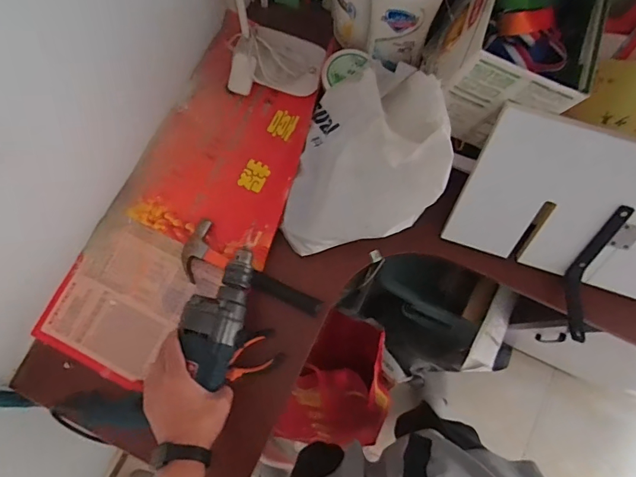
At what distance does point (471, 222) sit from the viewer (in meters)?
0.705

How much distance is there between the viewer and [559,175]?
61.2cm

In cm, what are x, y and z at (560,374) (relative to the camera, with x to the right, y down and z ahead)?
(75.8, 42.6, 139.4)

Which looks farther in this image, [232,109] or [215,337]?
[232,109]

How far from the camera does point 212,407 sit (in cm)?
56.4

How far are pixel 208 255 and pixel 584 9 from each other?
0.639m

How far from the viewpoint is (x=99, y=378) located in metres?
0.700

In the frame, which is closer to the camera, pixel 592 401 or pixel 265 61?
pixel 265 61

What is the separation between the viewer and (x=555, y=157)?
60.1 centimetres

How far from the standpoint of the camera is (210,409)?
1.845 feet

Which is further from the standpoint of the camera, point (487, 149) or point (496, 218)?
point (496, 218)

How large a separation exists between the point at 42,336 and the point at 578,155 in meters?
0.829

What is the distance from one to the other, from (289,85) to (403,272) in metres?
0.631

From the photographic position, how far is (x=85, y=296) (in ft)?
2.364

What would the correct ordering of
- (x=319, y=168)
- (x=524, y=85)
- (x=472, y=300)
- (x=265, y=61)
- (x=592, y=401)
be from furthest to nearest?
(x=592, y=401), (x=472, y=300), (x=265, y=61), (x=319, y=168), (x=524, y=85)

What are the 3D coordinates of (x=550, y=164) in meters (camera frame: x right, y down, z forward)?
(0.318, -0.102, 0.608)

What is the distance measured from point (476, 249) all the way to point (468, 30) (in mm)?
333

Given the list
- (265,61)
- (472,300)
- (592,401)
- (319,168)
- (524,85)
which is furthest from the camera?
(592,401)

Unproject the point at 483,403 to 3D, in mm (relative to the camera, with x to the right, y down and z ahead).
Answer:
(544, 540, 1461)

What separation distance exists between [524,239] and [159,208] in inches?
23.49

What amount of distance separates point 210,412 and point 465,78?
527 millimetres

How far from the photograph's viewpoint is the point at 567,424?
140.9 centimetres

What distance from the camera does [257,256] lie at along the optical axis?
71.5 cm
